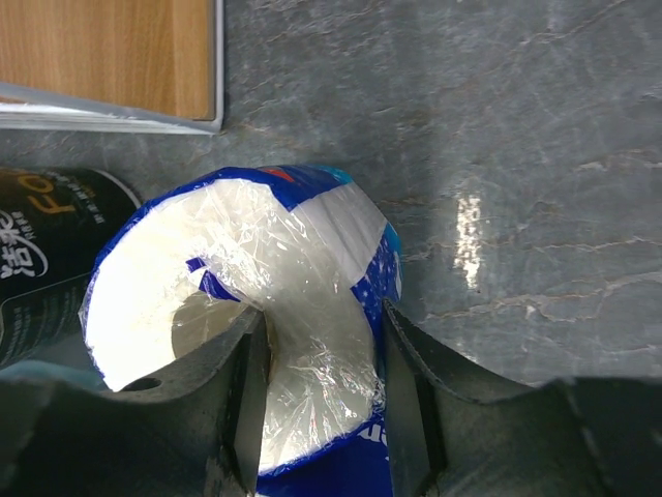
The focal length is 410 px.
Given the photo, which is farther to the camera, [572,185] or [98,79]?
[98,79]

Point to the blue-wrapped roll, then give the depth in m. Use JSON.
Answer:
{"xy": [309, 249], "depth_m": 0.123}

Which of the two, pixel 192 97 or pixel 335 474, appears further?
pixel 192 97

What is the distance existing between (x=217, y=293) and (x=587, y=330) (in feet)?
0.638

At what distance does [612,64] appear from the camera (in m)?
0.188

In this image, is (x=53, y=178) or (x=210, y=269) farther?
(x=53, y=178)

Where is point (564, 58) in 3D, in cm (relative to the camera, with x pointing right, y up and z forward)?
(11.3, 9.1, 19.1)

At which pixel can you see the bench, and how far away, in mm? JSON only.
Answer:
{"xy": [498, 156], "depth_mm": 206}

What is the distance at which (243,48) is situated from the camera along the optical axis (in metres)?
0.222

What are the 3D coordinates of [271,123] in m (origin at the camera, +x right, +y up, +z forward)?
(-0.032, 0.071, 0.227)

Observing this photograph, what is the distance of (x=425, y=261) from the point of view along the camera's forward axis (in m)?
0.224

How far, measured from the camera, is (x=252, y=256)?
126 millimetres

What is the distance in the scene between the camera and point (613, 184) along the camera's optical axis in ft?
0.647

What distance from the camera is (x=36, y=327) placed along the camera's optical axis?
18.1 cm

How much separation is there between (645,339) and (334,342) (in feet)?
0.602

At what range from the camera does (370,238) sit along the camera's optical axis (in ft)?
0.510

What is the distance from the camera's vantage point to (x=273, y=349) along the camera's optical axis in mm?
111

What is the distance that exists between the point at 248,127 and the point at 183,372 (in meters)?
0.177
